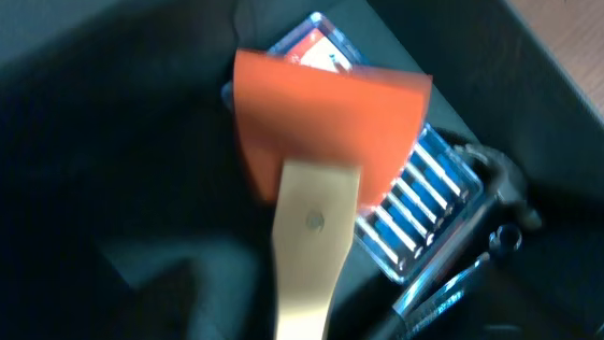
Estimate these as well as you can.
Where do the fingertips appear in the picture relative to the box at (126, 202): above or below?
below
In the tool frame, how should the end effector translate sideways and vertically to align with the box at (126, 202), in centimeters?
left: 10.1; down: 2.2
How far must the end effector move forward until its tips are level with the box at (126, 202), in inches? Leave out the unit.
2.6
